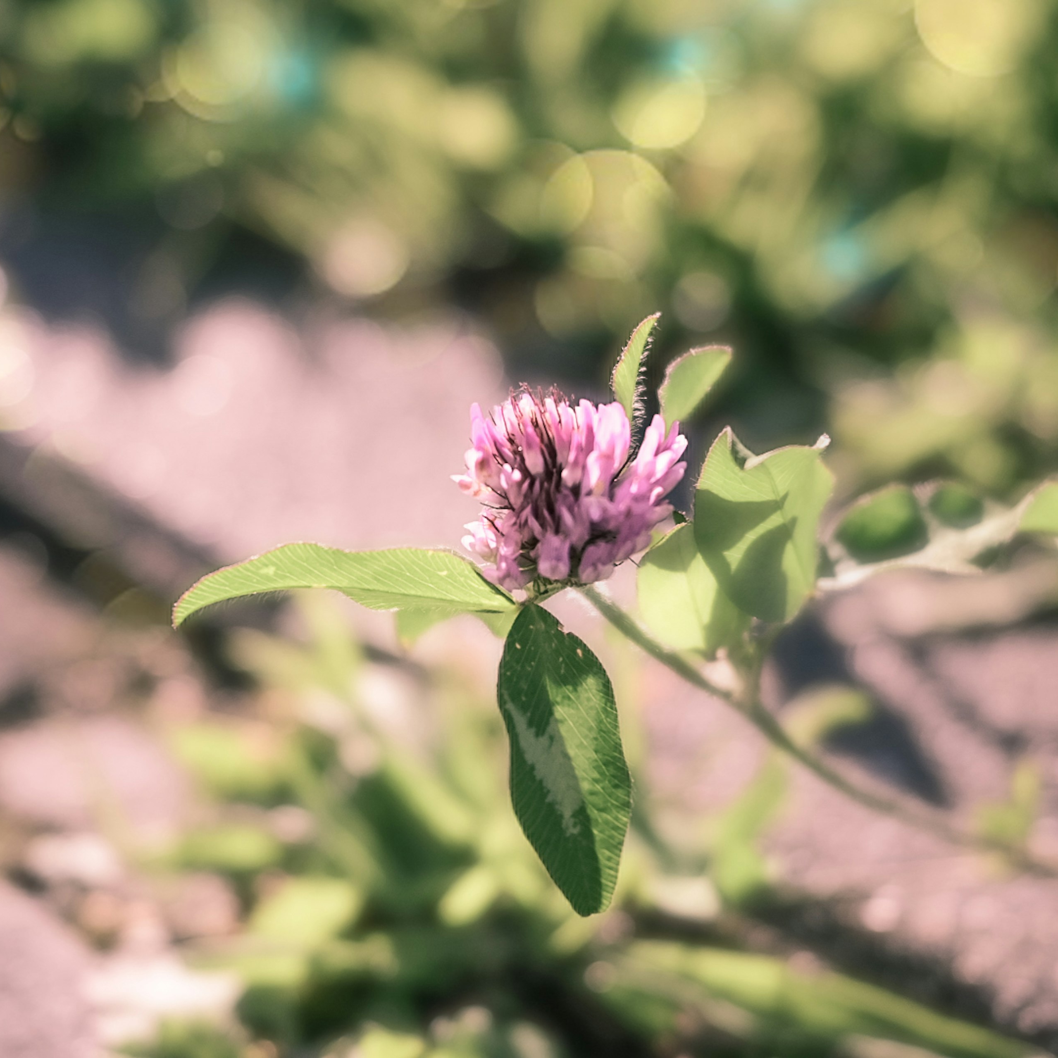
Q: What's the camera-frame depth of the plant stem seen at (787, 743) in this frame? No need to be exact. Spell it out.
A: Eight inches
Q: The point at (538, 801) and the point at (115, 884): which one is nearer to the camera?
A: The point at (538, 801)
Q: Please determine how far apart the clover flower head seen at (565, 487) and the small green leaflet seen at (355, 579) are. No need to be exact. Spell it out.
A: One inch
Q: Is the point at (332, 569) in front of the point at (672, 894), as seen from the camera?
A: Yes
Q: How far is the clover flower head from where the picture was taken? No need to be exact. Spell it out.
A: Seven inches
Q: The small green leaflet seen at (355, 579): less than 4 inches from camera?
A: No
